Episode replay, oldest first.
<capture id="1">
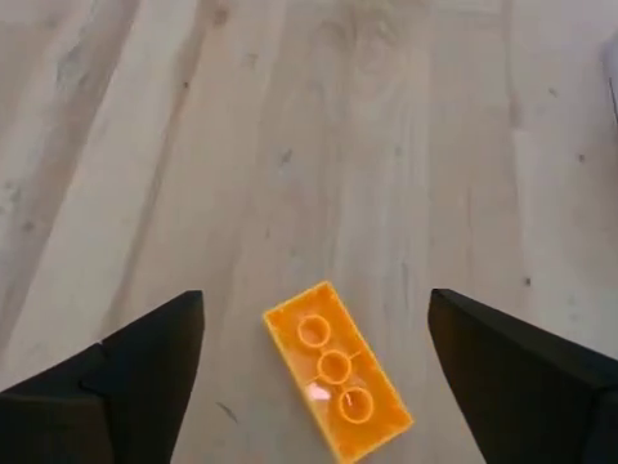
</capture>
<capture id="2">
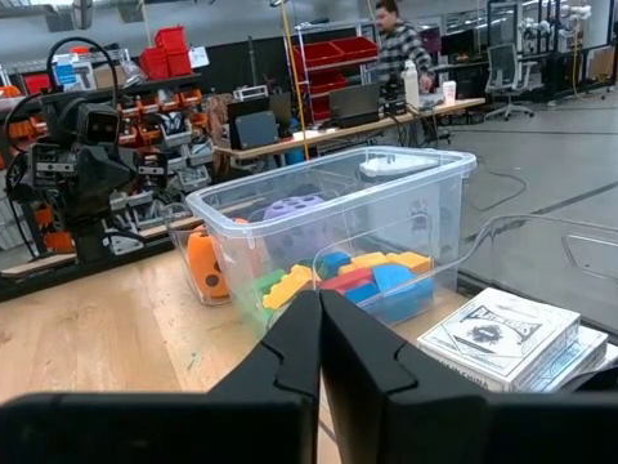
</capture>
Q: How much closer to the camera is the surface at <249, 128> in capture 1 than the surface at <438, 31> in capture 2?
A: 479.5 cm
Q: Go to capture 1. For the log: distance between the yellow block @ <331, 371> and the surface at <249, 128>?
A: 13.8 cm
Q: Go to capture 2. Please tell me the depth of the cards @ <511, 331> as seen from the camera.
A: 29.2 cm
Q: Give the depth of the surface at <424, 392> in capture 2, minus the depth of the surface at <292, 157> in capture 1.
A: -16.9 cm
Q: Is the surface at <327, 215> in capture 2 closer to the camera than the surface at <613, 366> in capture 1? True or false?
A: False
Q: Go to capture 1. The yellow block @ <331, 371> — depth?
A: 16.8 cm
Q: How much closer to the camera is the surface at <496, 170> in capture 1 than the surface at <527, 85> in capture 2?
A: 502.0 cm
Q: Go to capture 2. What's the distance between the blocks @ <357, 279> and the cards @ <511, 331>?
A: 12.7 cm
